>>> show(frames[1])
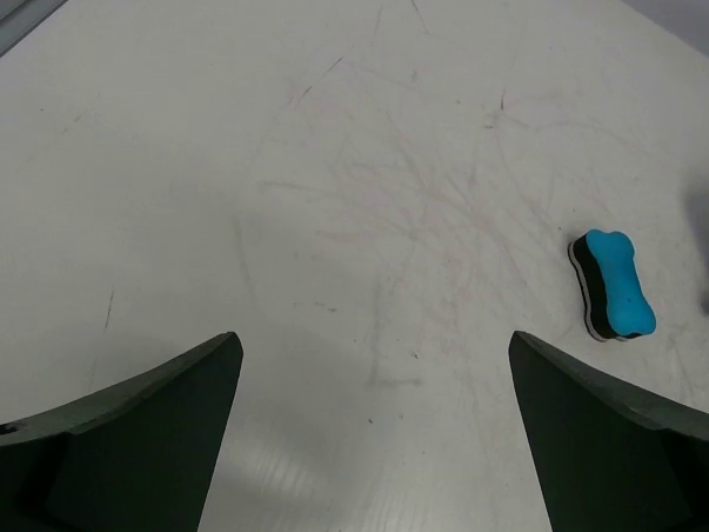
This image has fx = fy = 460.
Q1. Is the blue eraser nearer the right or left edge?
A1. right

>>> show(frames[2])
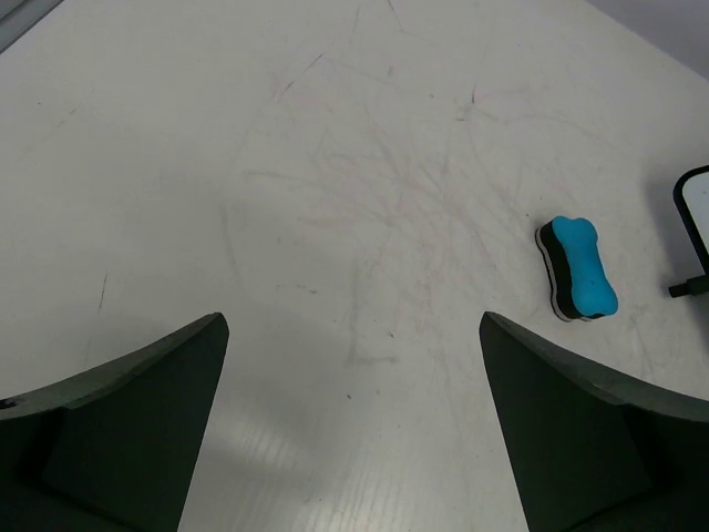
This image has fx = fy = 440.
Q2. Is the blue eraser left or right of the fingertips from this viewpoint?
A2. right

